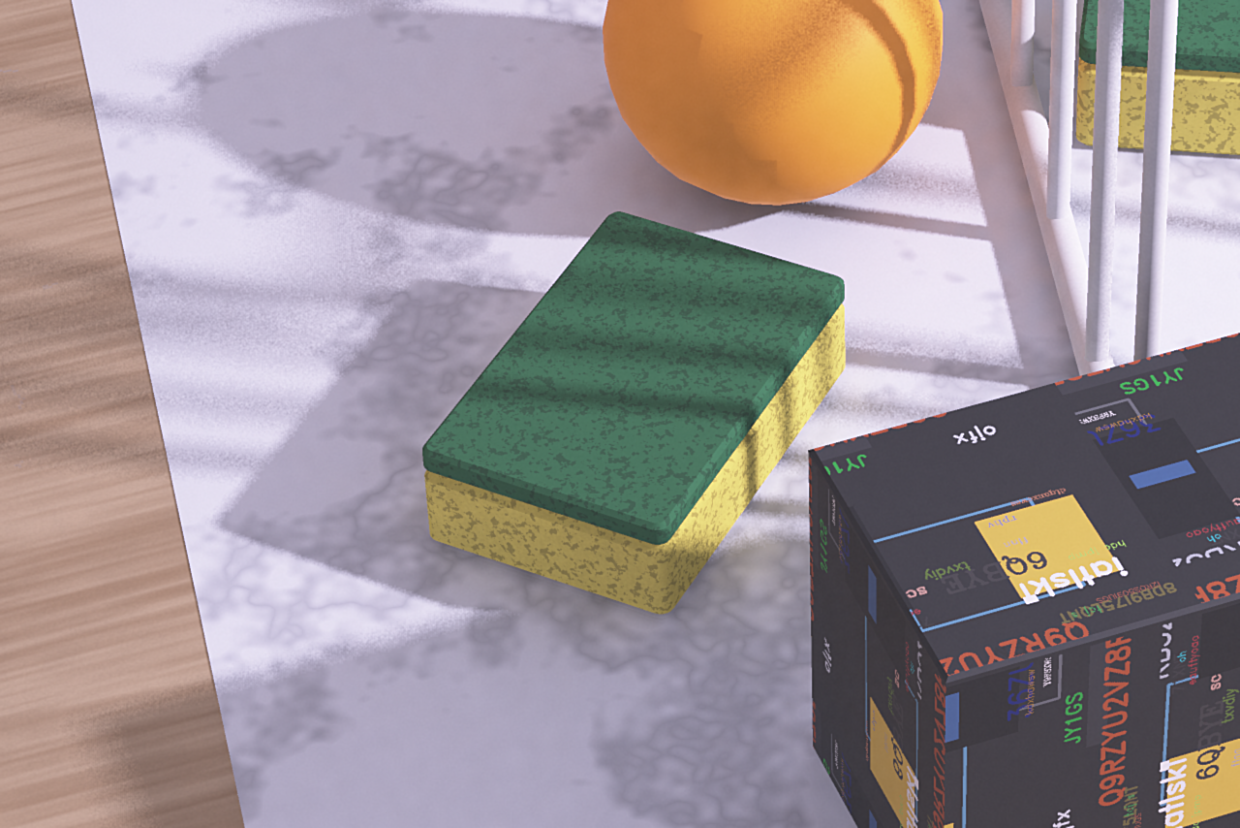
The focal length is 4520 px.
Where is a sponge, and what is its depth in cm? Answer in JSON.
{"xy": [635, 411], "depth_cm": 92.9}
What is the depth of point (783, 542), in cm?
93.6
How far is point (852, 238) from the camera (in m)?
1.009
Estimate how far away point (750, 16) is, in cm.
97.1
